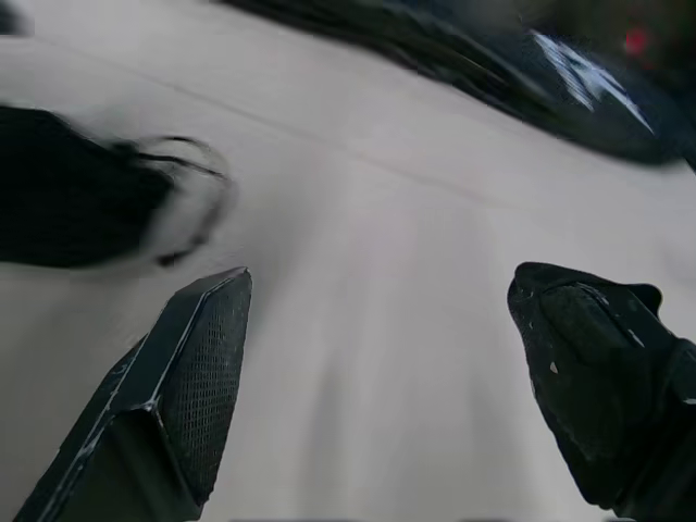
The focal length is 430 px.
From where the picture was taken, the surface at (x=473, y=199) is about 0.340 meters away.
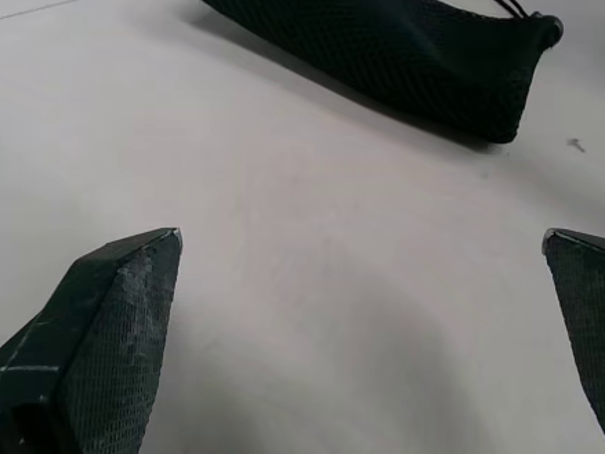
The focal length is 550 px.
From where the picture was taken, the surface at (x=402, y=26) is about 0.221 meters away.
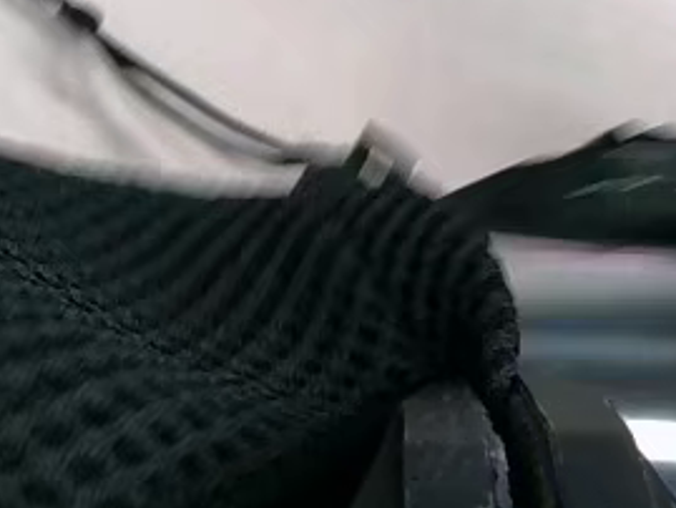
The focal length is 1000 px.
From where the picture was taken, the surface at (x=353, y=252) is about 0.114 meters away.
